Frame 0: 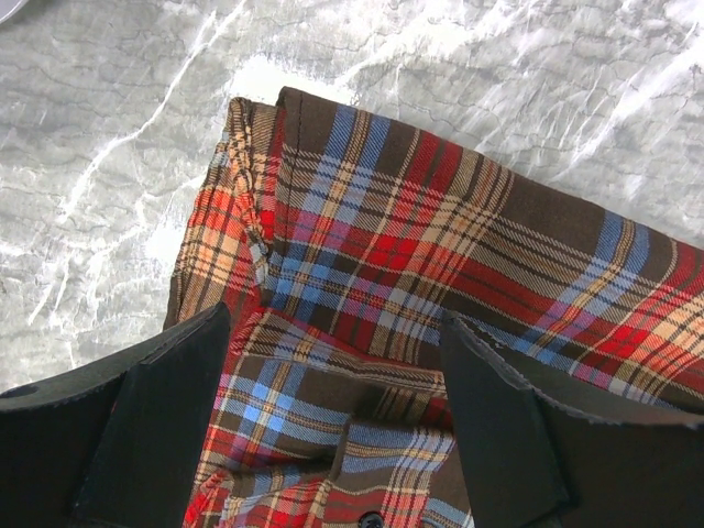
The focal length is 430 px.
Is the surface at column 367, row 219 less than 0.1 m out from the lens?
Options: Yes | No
No
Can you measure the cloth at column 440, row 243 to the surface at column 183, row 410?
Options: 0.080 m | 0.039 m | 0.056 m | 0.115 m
0.115 m
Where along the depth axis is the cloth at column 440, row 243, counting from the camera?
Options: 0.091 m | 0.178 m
0.178 m
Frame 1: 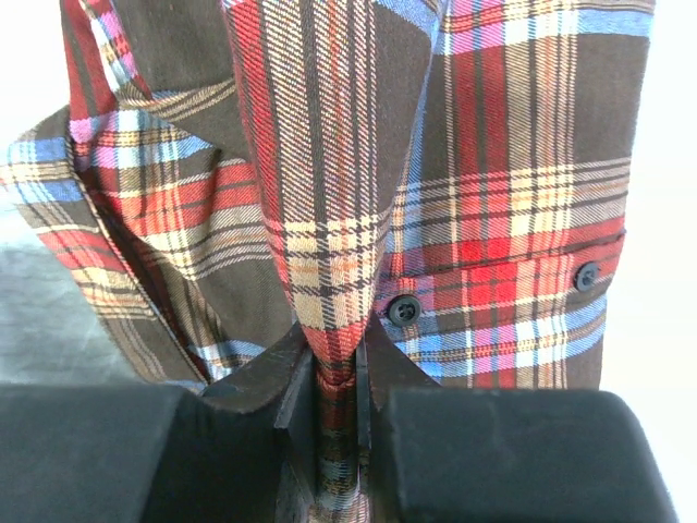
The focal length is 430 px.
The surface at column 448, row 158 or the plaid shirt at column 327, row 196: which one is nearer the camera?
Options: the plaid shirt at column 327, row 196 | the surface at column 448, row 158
the plaid shirt at column 327, row 196
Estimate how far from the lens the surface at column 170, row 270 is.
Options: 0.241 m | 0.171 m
0.171 m
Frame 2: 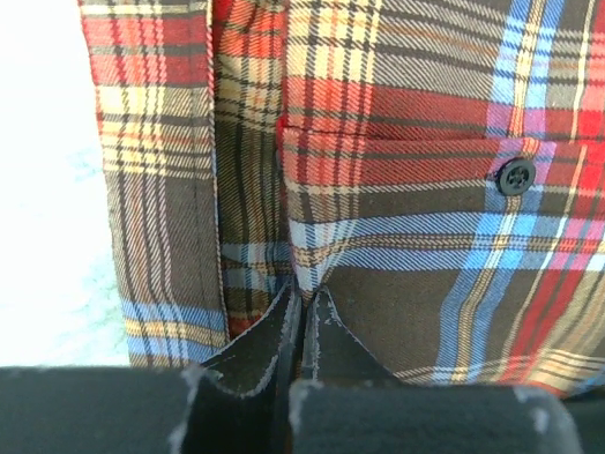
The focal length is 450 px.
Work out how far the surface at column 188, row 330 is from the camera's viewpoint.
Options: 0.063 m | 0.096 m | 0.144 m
0.144 m
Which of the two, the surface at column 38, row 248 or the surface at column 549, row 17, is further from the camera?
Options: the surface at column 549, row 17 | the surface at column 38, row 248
the surface at column 38, row 248
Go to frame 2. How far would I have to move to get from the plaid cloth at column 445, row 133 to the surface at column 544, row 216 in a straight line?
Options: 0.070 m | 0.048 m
0.048 m
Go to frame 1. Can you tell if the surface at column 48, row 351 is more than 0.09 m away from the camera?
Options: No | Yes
Yes
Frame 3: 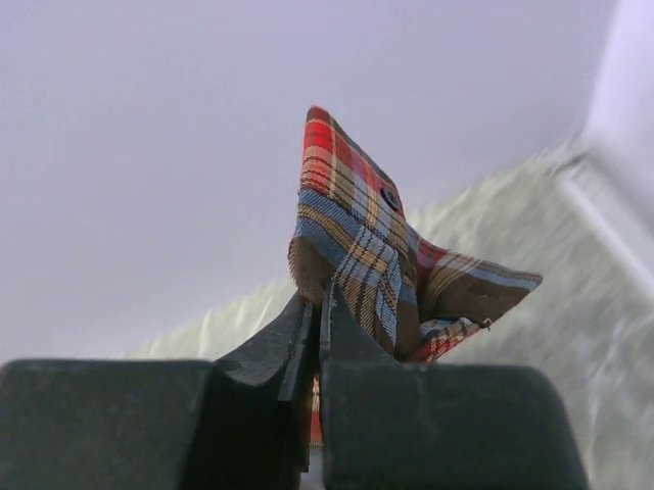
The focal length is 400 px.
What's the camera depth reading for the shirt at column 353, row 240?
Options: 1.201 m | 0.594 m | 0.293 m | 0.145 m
0.145 m
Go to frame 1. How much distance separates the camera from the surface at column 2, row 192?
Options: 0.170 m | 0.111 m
0.170 m
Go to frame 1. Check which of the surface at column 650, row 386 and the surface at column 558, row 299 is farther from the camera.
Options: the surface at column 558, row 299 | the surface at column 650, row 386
the surface at column 650, row 386
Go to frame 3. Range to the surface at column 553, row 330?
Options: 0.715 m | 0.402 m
0.402 m
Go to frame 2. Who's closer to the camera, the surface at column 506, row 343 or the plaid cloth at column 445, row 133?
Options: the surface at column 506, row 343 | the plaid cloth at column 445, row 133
the plaid cloth at column 445, row 133
